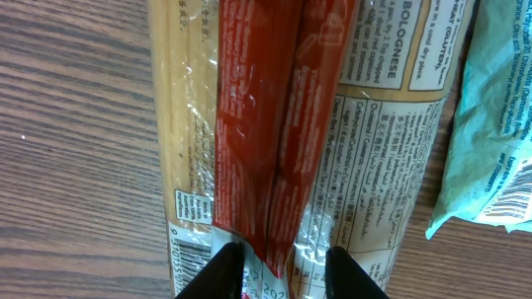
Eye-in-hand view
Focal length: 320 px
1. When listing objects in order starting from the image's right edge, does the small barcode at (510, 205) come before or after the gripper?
before
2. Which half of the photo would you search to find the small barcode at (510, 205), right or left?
right
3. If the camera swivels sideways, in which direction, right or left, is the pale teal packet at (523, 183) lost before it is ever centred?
left
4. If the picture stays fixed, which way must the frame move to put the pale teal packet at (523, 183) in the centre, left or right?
right
